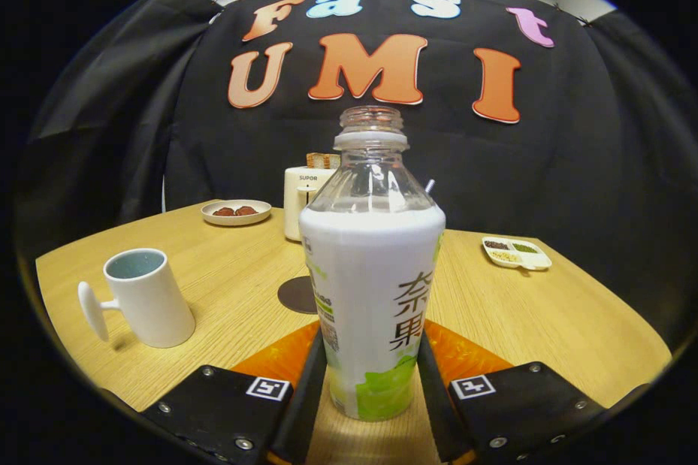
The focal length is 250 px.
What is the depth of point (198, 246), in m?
0.36
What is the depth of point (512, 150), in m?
0.56
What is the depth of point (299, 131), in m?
0.64
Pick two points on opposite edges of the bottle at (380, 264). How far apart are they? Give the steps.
Real size ≈ 4.9 cm
Endpoints: (304, 250), (433, 275)
Size in the image = √((433 − 304)² + (275 − 250)²) = 131 px
